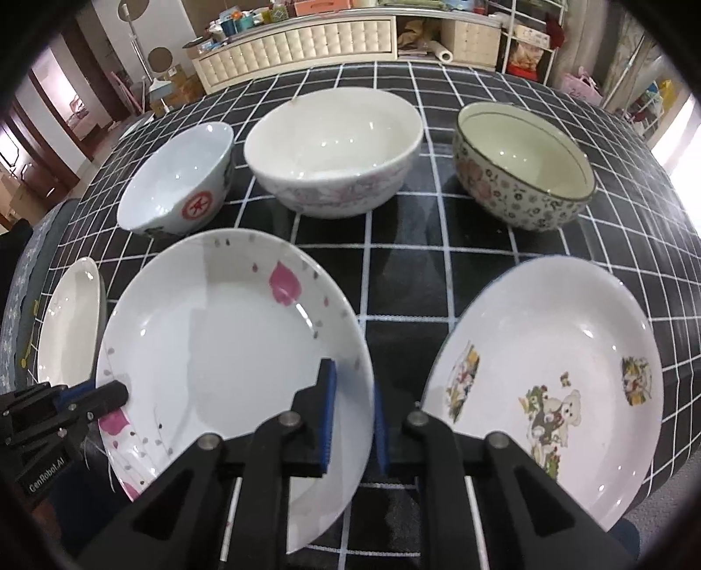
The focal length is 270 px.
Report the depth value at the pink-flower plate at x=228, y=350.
The pink-flower plate at x=228, y=350 has a depth from the camera of 14.2 cm.

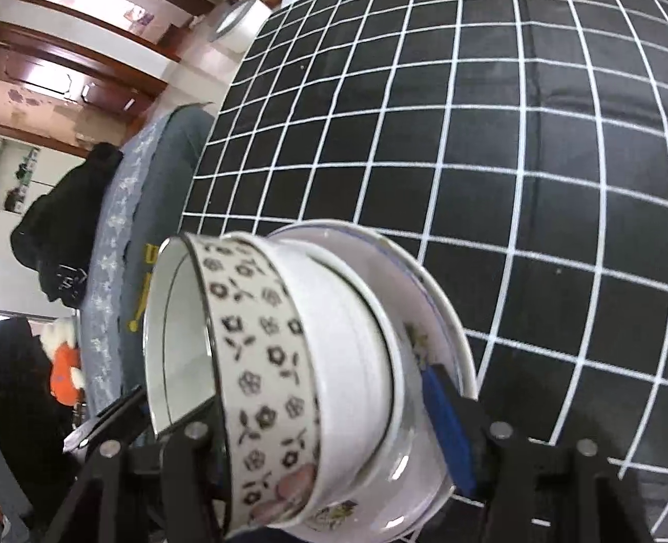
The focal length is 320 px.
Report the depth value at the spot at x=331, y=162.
The spot at x=331, y=162 has a depth from the camera of 22.6 cm.

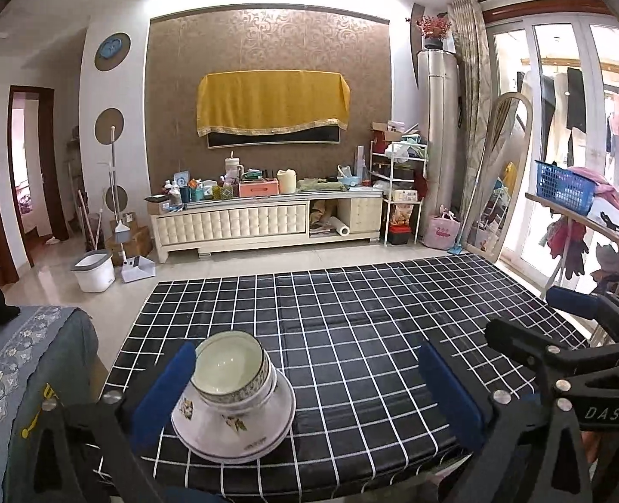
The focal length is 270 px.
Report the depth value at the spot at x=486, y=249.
The spot at x=486, y=249 has a depth from the camera of 210.7 cm.

